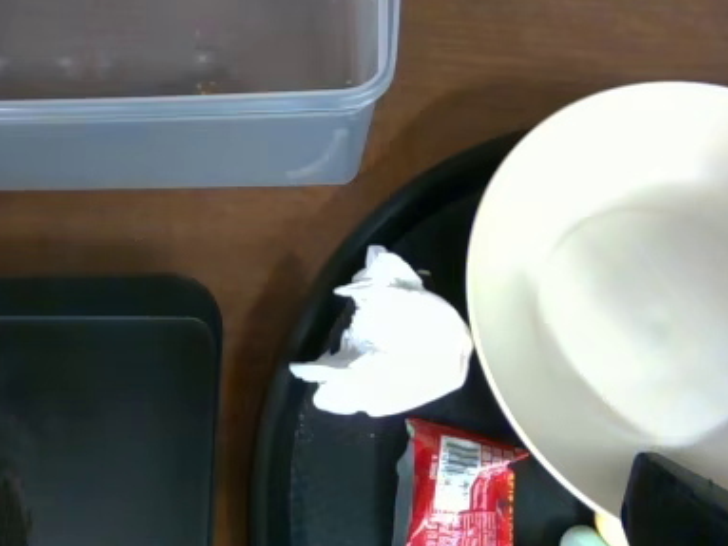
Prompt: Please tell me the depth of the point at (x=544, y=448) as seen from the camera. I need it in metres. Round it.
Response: roughly 0.25 m

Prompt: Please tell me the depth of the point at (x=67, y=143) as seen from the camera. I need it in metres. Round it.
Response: roughly 0.26 m

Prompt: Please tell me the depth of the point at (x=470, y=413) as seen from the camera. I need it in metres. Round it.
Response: roughly 0.29 m

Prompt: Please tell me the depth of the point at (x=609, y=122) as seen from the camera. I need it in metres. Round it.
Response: roughly 0.30 m

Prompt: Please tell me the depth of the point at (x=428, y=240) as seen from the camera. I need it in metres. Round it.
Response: roughly 0.31 m

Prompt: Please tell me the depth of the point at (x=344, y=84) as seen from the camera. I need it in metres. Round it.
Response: roughly 0.34 m

